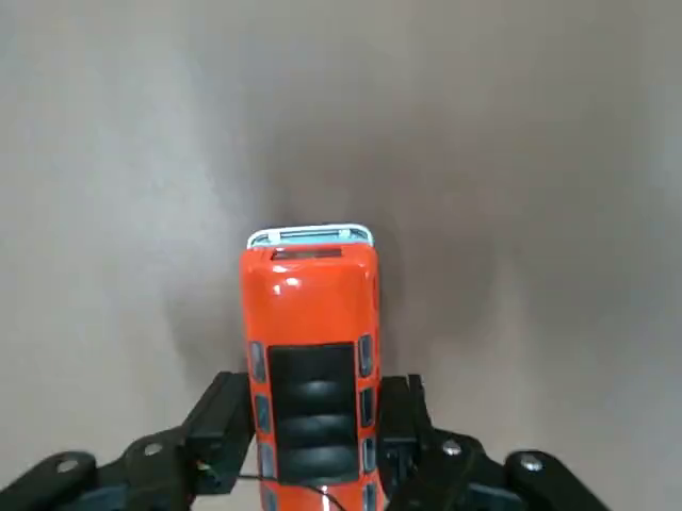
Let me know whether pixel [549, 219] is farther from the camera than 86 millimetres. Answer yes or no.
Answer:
Yes
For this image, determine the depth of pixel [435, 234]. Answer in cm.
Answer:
About 18.3 centimetres
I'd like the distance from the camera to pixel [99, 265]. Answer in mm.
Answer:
About 169 millimetres
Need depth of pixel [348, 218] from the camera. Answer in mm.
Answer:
About 177 millimetres
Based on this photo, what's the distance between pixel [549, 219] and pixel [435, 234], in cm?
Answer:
About 5.3 centimetres
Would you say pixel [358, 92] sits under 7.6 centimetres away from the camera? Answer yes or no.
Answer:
No
